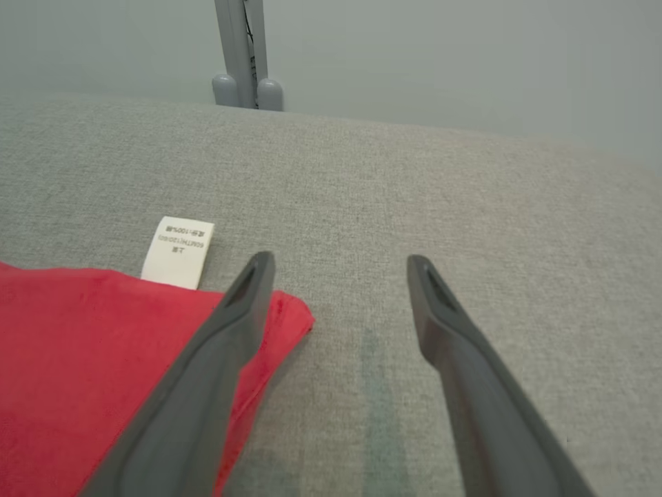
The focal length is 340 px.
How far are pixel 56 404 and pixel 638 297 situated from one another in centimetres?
27.2

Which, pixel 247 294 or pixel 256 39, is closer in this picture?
pixel 247 294

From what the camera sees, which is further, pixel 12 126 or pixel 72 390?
pixel 12 126

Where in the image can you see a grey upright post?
[243, 61]

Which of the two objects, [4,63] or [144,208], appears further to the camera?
[4,63]

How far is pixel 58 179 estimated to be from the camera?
192mm

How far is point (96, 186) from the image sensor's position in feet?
0.624

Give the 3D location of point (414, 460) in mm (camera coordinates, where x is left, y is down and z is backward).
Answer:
(-30, 77, -120)

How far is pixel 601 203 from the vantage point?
0.723ft

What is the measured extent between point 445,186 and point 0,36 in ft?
2.257

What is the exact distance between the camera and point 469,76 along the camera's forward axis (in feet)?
1.541

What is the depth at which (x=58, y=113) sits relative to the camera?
244 mm

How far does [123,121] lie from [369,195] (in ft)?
0.608

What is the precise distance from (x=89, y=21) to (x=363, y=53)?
387 millimetres

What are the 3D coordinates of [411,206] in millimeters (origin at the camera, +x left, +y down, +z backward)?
(-48, -26, -200)

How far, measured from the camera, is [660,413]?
5.31 inches

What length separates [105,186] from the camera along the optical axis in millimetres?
191

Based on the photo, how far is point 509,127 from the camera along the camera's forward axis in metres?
0.523
